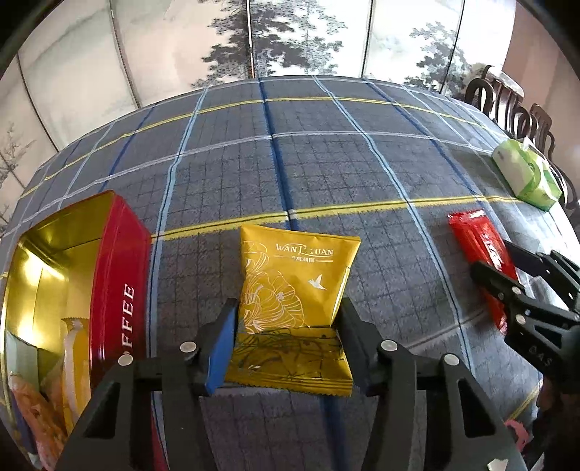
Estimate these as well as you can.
**Question:** I need to know which of point [117, 188] and the yellow snack packet at [293, 289] is farther from the camera.
**Answer:** Point [117, 188] is deeper.

**Question:** Need to know the nearer one: point [261, 256] or point [473, 196].
**Answer:** The closer one is point [261, 256].

**Question:** Between point [406, 214] and point [429, 370], what's closest to the camera?
**Answer:** That would be point [429, 370].

